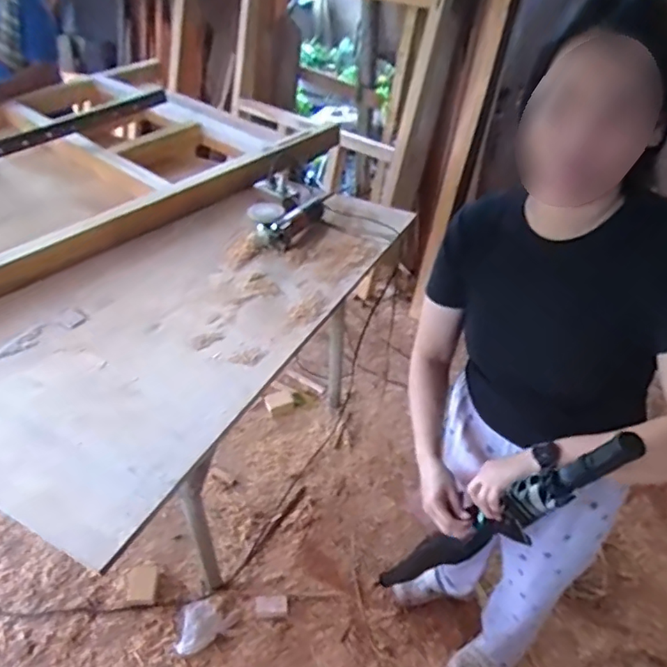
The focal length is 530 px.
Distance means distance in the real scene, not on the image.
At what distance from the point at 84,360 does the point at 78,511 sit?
0.37 m

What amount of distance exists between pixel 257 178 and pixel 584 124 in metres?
1.04

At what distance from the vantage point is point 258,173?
152.2 cm

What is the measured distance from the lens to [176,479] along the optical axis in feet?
2.79

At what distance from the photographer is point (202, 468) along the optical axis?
3.823ft

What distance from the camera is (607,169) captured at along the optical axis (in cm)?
68.0

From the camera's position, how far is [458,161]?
217.2 centimetres

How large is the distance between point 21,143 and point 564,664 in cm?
211.8

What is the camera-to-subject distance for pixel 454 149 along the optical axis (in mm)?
2172

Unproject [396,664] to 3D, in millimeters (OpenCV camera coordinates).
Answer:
(173, 904, 1393)

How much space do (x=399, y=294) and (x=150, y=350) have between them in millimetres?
1748

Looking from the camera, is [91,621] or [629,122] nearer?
[629,122]

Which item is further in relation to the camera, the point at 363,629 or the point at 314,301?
the point at 363,629

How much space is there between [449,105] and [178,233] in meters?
1.44

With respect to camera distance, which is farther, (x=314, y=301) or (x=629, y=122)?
(x=314, y=301)

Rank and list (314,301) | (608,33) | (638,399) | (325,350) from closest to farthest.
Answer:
(608,33) → (638,399) → (314,301) → (325,350)

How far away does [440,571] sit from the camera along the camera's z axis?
141.2 centimetres

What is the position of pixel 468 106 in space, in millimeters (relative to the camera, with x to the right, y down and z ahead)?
(506, -849, 2089)

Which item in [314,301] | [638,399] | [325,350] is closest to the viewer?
[638,399]

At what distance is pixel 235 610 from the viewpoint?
4.797ft

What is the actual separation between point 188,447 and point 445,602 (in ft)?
3.37

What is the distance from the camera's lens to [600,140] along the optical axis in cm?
64.5

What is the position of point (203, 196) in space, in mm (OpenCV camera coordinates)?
(-355, -371, 1459)
